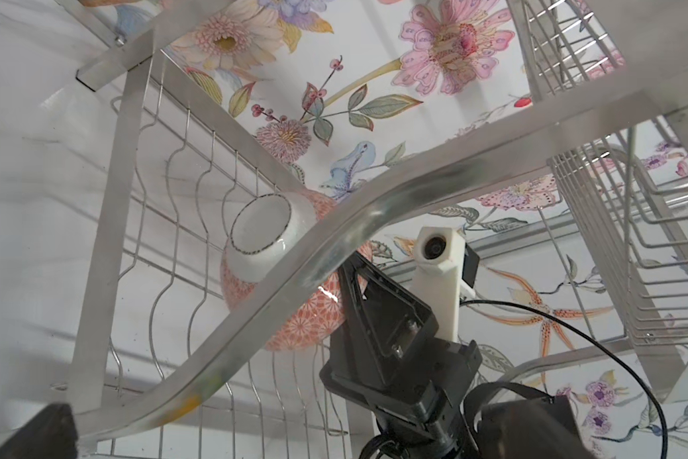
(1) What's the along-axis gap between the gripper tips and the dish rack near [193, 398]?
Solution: about 6.4 centimetres
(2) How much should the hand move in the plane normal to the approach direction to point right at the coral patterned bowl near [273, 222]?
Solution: left by 1.2 centimetres, then down by 6.8 centimetres
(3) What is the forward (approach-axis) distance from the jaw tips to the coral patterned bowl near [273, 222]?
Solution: about 18.6 centimetres
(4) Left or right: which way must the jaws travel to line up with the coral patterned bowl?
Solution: left
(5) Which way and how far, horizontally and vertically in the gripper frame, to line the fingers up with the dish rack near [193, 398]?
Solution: left by 4.1 centimetres, then down by 7.2 centimetres
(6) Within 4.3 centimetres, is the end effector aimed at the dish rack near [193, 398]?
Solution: no
